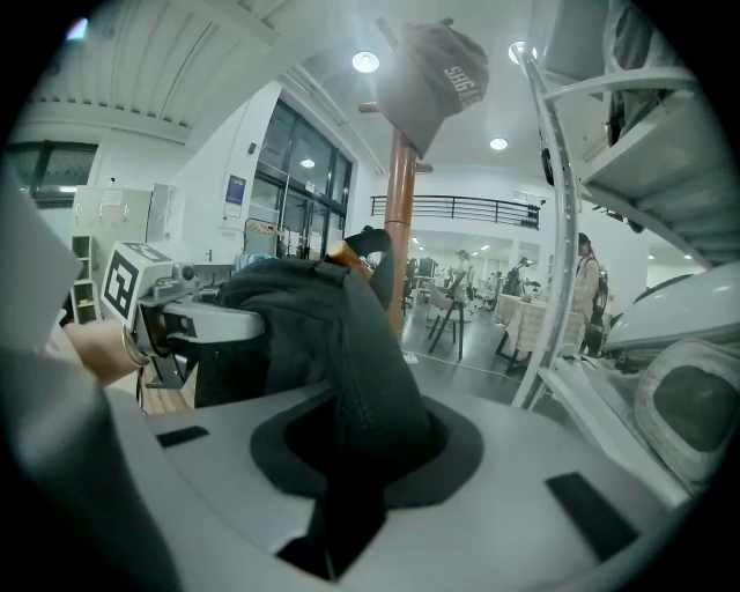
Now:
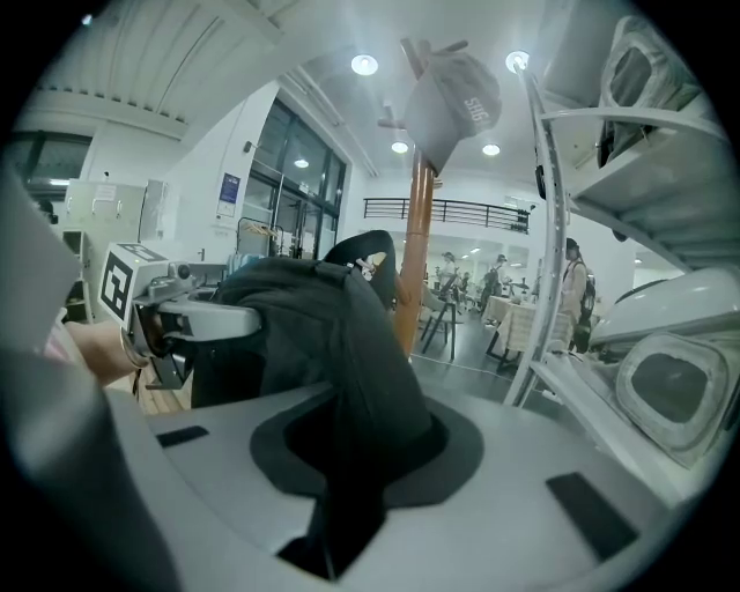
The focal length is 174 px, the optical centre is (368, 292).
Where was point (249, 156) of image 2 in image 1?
[253, 157]
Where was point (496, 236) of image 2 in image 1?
[506, 232]
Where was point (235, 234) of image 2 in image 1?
[242, 234]
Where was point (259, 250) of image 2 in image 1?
[266, 250]
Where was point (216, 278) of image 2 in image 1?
[223, 278]
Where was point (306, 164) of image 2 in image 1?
[312, 164]
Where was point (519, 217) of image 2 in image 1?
[529, 213]
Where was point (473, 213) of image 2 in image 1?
[482, 209]
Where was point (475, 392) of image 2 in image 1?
[482, 393]
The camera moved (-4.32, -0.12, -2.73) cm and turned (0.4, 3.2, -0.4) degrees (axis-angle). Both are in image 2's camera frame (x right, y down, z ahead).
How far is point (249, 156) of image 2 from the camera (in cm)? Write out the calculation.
Same point in image 1: (253, 157)
Lens distortion: too large to triangulate
Depth by eye ≈ 216.9 cm
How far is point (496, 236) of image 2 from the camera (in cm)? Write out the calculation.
Same point in image 1: (506, 232)
Lens distortion: too large to triangulate
Depth by eye ≈ 449.4 cm
